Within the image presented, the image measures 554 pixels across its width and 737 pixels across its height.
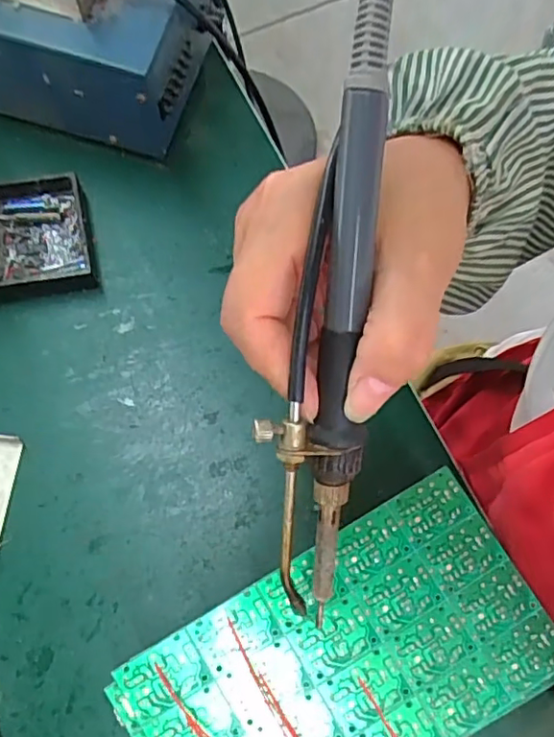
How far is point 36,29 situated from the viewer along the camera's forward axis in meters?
0.41

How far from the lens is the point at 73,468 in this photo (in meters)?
0.36

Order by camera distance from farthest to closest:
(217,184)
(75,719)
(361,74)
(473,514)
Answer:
(217,184), (75,719), (473,514), (361,74)

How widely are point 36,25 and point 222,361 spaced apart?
0.737 ft

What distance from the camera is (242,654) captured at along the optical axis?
236mm

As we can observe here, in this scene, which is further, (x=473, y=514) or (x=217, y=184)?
(x=217, y=184)

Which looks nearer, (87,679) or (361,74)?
(361,74)

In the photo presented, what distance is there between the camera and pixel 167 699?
0.23m

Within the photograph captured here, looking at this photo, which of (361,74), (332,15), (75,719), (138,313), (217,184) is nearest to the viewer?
(361,74)

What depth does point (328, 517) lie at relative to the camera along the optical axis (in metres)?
0.21

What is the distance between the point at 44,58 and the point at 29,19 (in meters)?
0.02

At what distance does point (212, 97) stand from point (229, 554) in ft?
1.08

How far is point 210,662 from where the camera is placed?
9.22 inches

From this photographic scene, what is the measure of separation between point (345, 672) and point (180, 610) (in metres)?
0.12

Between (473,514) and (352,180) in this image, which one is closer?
(352,180)

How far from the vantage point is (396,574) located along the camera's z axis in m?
0.25

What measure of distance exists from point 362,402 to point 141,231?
282 mm

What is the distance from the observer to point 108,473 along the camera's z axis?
35.9 centimetres

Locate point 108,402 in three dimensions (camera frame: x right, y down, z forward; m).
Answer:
(-0.105, 0.026, 0.378)

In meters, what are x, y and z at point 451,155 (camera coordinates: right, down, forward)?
(0.064, -0.073, 0.230)

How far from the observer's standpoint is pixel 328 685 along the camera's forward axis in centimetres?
23.2

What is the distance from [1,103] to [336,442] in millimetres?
382

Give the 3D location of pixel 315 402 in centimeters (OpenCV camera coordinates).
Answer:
(1.4, 1.4, 20.3)
